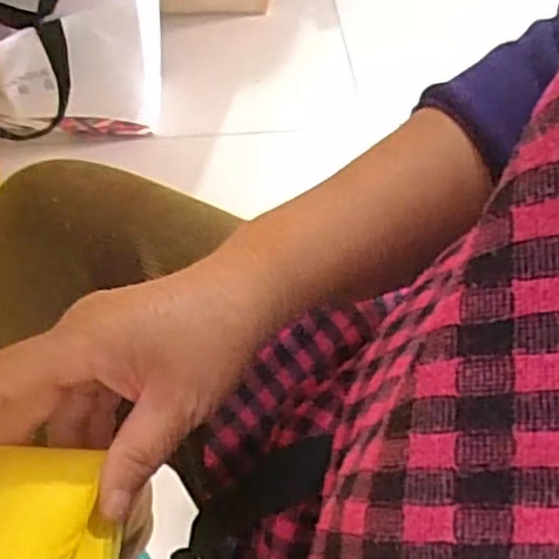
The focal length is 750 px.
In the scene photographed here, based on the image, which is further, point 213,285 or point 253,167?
point 253,167

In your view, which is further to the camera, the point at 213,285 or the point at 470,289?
the point at 213,285

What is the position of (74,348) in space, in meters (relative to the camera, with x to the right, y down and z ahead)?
(-0.077, 0.026, 0.274)

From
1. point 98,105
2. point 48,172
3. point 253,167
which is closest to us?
point 48,172

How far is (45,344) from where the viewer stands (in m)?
0.27

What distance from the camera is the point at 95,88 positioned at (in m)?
0.92

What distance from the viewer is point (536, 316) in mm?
161

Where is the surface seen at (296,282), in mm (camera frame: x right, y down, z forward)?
(6, 2, 305)

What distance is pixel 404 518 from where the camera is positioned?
0.17 metres

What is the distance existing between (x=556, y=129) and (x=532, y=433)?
6.4 centimetres

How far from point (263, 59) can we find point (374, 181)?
867 mm

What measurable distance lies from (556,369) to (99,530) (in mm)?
192

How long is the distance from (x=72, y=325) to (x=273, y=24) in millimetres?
989

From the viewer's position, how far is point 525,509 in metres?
0.16

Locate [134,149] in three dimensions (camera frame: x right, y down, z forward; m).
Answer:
(-0.204, -0.179, 1.038)

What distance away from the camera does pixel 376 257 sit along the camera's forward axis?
317 millimetres

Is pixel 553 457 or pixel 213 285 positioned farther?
pixel 213 285

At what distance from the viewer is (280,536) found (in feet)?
0.99

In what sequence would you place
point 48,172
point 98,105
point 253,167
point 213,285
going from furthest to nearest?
point 253,167
point 98,105
point 48,172
point 213,285

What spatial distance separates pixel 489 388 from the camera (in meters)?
0.16

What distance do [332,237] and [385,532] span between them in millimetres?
164

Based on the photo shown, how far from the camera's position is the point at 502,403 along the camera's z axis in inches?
6.32
